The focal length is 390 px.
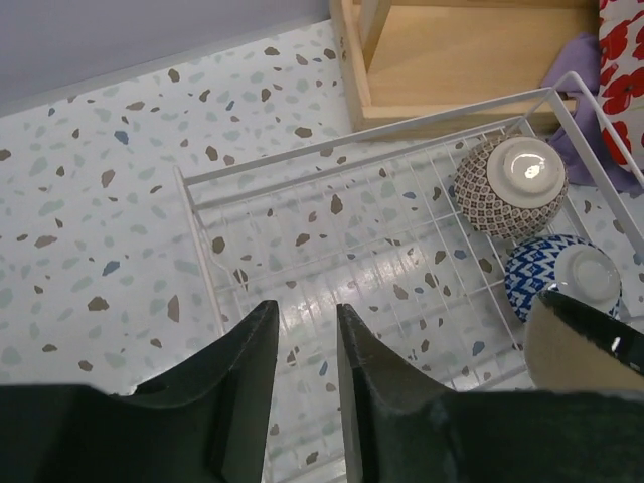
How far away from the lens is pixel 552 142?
50.6cm

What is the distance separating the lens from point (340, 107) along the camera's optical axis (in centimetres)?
50.2

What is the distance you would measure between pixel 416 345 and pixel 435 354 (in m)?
0.023

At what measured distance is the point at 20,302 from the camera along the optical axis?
379 mm

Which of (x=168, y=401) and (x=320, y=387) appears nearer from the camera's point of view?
(x=168, y=401)

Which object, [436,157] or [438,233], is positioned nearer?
[438,233]

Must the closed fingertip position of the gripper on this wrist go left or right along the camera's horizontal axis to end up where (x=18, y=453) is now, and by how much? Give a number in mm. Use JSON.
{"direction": "left", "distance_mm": 16}

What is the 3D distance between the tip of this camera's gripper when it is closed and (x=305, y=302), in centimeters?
27.3

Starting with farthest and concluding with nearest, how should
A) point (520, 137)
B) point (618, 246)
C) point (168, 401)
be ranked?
point (618, 246) → point (520, 137) → point (168, 401)

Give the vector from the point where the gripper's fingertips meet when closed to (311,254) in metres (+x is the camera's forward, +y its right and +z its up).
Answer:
(0.288, -0.011, 0.014)

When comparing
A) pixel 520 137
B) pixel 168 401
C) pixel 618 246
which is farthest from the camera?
pixel 618 246

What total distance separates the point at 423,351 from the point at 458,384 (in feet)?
0.164

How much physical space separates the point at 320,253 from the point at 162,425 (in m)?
0.393

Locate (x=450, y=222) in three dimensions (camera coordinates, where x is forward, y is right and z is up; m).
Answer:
(0.472, 0.147, 0.026)

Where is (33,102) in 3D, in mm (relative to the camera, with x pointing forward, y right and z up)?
(445, -339, 164)

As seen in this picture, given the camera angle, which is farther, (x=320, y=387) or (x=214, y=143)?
(x=214, y=143)

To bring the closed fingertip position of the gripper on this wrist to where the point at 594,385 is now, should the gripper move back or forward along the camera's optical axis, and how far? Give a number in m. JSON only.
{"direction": "forward", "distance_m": 0.047}

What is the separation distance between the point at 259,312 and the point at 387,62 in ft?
1.612

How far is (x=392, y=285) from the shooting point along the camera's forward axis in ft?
1.435

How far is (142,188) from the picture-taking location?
1.416ft

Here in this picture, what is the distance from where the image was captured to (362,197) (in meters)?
0.466

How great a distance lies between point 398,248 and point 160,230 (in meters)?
0.264

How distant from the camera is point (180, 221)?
1.398ft

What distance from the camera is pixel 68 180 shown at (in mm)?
422

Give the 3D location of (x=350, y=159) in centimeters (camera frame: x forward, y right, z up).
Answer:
(48.0, 2.7, 10.4)

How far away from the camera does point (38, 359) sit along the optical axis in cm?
36.6
